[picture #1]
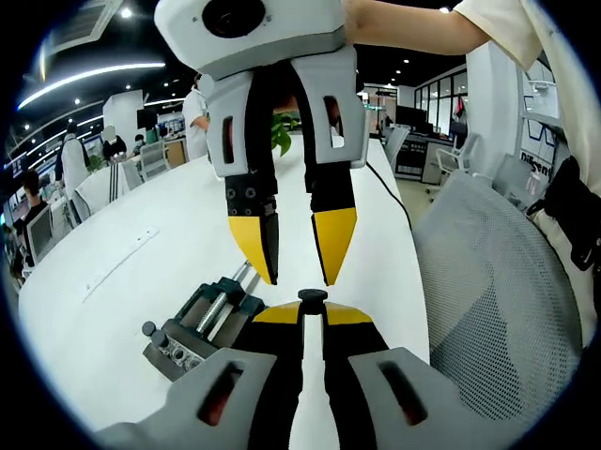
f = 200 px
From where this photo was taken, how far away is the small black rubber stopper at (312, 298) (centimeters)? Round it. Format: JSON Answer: {"result_cm": 12}
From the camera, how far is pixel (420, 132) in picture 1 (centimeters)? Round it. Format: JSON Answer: {"result_cm": 261}
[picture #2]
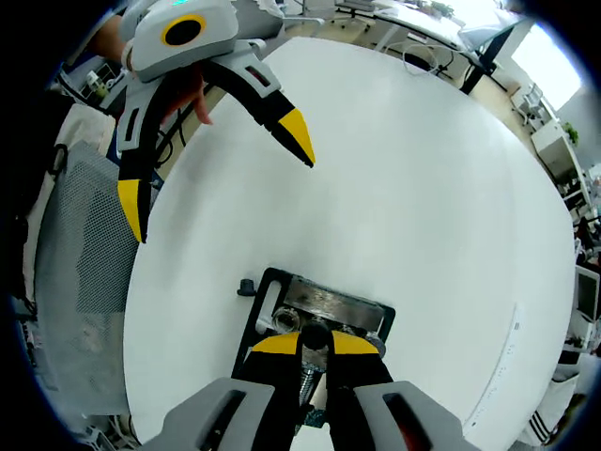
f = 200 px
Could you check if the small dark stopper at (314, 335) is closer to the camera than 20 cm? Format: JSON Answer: {"result": true}
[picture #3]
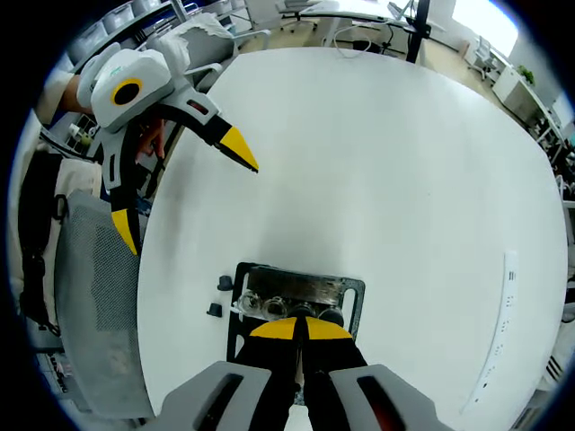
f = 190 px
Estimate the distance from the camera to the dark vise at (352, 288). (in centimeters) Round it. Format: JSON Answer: {"result_cm": 18}
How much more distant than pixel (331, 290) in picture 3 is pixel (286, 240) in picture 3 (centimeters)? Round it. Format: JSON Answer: {"result_cm": 6}
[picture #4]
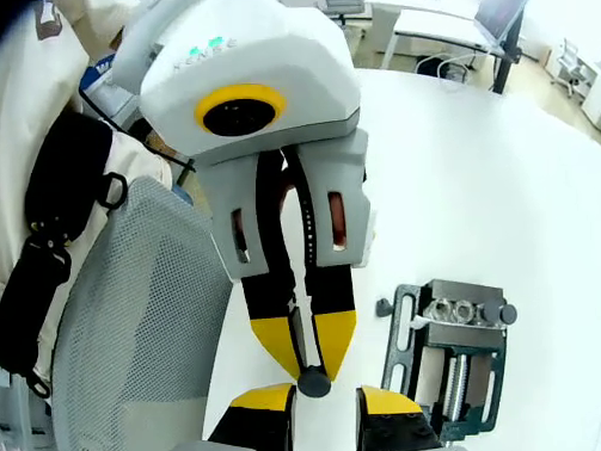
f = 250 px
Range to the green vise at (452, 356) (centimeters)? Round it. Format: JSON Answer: {"result_cm": 18}
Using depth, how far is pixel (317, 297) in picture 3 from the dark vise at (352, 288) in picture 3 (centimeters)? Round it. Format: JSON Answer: {"result_cm": 6}
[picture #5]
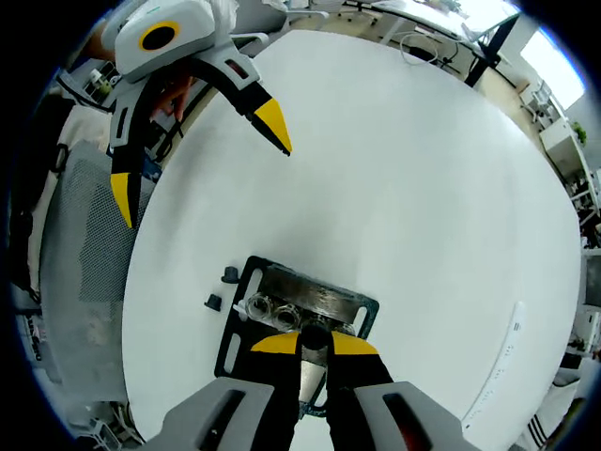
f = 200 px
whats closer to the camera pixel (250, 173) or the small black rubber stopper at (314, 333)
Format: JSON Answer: {"result": "small black rubber stopper at (314, 333)"}
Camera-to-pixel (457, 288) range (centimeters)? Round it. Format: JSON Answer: {"result_cm": 18}
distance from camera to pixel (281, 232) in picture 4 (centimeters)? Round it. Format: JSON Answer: {"result_cm": 14}
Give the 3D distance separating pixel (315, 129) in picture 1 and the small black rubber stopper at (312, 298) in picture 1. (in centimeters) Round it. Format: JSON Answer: {"result_cm": 10}
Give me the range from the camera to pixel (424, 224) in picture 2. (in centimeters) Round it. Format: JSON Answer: {"result_cm": 20}
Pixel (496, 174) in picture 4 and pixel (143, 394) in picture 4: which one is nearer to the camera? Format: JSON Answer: {"result": "pixel (143, 394) in picture 4"}
